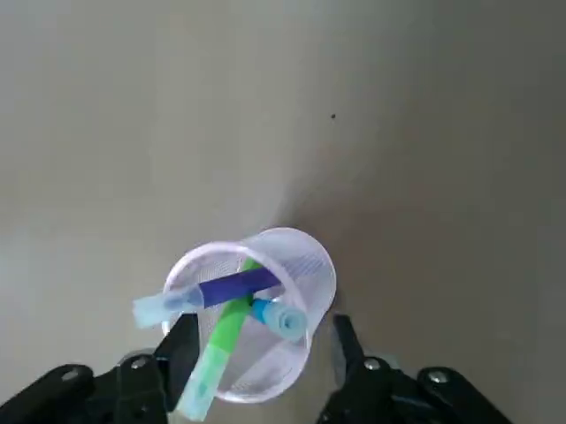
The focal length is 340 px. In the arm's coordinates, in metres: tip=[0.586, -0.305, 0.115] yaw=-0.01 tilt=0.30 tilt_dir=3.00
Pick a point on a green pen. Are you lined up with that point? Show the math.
Green pen: at (221, 340)
Spot straight below the gripper: (278, 315)
Offset right in the picture ≈ -0.040 m
Offset up in the picture ≈ -0.024 m
Picture right, in the arm's axes = (cos(yaw), sin(yaw)) = (cos(-0.01), sin(-0.01)) = (1.000, -0.010)
Picture up, in the arm's axes = (-sin(yaw), cos(yaw)) = (0.010, 1.000)
Move = offset right × picture right + offset up × picture up = -0.040 × (1.000, -0.010) + (-0.024) × (0.010, 1.000) = (-0.040, -0.024) m
New position = tip + move = (0.586, -0.305) + (-0.040, -0.024) = (0.546, -0.329) m
Length of the move = √((-0.040)² + (-0.024)²) = 0.047 m
Lined up (within 0.02 m)? 0.047 ≥ 0.02, so no
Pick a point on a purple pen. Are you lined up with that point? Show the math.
Purple pen: at (232, 286)
Spot straight below the gripper: (278, 315)
Offset right in the picture ≈ -0.039 m
Offset up in the picture ≈ 0.004 m
Picture right, in the arm's axes = (cos(yaw), sin(yaw)) = (cos(-0.01), sin(-0.01)) = (1.000, -0.010)
Picture up, in the arm's axes = (-sin(yaw), cos(yaw)) = (0.010, 1.000)
Move = offset right × picture right + offset up × picture up = -0.039 × (1.000, -0.010) + 0.004 × (0.010, 1.000) = (-0.039, 0.004) m
New position = tip + move = (0.586, -0.305) + (-0.039, 0.004) = (0.547, -0.301) m
Length of the move = √((-0.039)² + 0.004²) = 0.039 m
Lined up (within 0.02 m)? 0.039 ≥ 0.02, so no
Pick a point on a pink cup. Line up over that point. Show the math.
Pink cup: at (267, 359)
Spot straight below the gripper: (278, 315)
Offset right in the picture ≈ -0.018 m
Offset up in the picture ≈ -0.040 m
Picture right, in the arm's axes = (cos(yaw), sin(yaw)) = (cos(-0.01), sin(-0.01)) = (1.000, -0.010)
Picture up, in the arm's axes = (-sin(yaw), cos(yaw)) = (0.010, 1.000)
Move = offset right × picture right + offset up × picture up = -0.018 × (1.000, -0.010) + (-0.040) × (0.010, 1.000) = (-0.018, -0.040) m
New position = tip + move = (0.586, -0.305) + (-0.018, -0.040) = (0.568, -0.345) m
Length of the move = √((-0.018)² + (-0.040)²) = 0.044 m
Already lined up (within 0.02 m)? 0.044 ≥ 0.02, so no
